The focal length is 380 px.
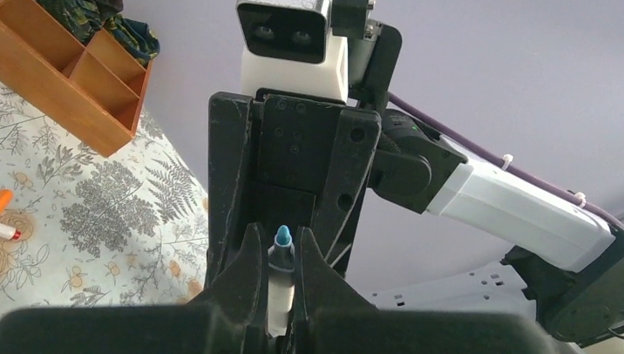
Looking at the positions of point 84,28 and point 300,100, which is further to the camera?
point 84,28

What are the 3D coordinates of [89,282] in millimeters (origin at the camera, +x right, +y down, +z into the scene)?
(-204, 97, 327)

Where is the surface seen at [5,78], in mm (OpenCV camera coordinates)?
(-306, -98, 357)

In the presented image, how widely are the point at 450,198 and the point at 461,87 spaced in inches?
15.59

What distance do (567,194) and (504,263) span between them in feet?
0.305

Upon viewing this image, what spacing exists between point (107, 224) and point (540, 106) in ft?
2.205

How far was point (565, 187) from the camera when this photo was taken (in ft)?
2.235

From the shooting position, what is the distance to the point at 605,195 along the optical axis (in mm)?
682

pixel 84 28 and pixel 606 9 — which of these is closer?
pixel 84 28

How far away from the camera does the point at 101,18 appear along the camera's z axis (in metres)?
0.487

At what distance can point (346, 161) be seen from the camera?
0.185 metres

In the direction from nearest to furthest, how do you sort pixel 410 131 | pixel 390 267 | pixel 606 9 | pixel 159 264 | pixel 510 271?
pixel 410 131 → pixel 510 271 → pixel 159 264 → pixel 606 9 → pixel 390 267

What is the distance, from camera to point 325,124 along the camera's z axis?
192 millimetres

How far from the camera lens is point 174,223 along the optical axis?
497mm

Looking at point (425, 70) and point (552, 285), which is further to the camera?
point (425, 70)

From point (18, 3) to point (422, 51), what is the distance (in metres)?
0.550

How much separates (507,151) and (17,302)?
70.3 centimetres

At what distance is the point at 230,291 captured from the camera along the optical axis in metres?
0.082

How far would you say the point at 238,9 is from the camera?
0.168 m

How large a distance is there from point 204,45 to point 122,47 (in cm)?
15.0

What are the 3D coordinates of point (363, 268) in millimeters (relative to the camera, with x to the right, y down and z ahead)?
(103, 185, 755)

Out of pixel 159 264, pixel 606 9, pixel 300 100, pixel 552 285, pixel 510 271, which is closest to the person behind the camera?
pixel 300 100

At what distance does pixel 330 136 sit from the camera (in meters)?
0.192
